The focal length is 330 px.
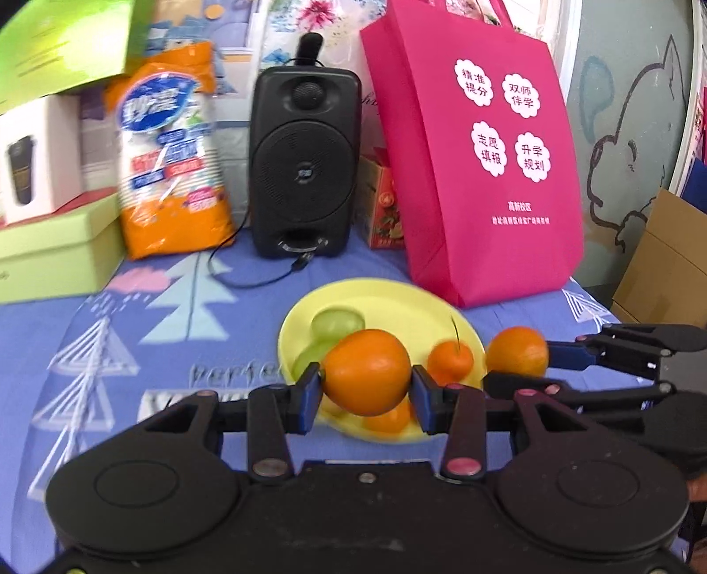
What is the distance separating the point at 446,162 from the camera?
1.053 ft

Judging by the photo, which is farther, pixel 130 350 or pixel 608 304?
pixel 608 304

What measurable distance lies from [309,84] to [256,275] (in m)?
0.224

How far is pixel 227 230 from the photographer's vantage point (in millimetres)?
396

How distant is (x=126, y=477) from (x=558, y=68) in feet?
2.513

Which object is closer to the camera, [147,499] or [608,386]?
[147,499]

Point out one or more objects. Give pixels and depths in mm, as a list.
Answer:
- yellow plate (398, 300): 352 mm

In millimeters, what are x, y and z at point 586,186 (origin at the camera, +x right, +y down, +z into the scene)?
(568, -271, 676)

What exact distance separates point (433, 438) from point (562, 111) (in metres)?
0.510

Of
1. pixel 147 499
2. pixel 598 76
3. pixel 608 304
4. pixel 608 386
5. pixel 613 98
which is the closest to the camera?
pixel 147 499

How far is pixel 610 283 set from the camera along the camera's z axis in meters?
1.005

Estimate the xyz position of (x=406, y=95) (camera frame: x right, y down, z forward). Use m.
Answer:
(0.046, -0.218, 0.319)

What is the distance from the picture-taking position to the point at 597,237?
0.813m

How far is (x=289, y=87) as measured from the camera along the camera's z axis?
0.299 m

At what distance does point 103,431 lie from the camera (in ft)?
0.562

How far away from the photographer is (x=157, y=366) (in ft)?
0.780

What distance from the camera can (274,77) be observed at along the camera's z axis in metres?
0.287

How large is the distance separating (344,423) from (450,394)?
0.437 ft
